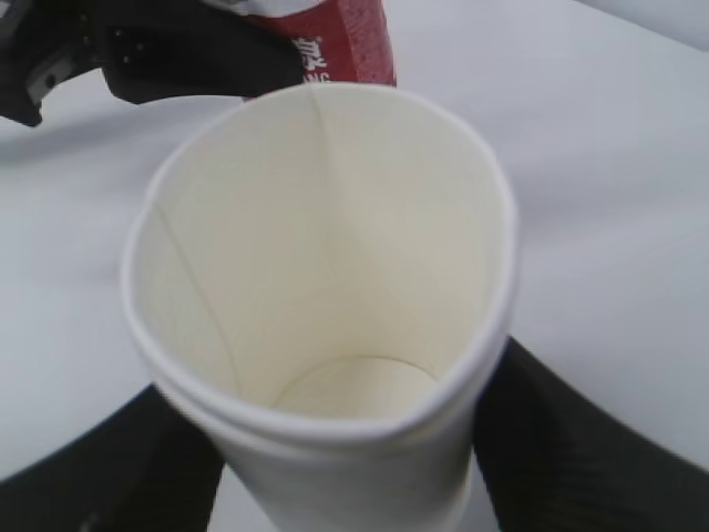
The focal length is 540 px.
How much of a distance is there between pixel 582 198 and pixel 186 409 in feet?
0.818

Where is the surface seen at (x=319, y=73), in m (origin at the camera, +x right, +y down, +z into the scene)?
(-0.012, -0.056, 0.176)

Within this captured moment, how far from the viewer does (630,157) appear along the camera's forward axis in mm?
307

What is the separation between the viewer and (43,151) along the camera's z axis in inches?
17.23

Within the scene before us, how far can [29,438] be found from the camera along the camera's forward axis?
218 millimetres

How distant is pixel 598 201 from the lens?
11.10 inches

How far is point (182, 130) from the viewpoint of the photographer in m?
0.430

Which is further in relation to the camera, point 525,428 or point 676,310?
point 676,310

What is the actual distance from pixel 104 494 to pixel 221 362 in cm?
4.2

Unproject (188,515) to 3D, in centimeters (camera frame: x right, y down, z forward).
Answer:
(-2.7, 4.4, 9.0)

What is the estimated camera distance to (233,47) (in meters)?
0.175

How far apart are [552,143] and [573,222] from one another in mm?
79

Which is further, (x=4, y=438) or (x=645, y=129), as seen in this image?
(x=645, y=129)

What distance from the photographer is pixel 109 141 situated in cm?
43.4

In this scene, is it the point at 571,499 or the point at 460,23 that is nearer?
the point at 571,499

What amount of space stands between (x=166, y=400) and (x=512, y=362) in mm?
60

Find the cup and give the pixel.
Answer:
(322,255)

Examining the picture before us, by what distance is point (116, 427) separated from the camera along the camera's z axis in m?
0.081
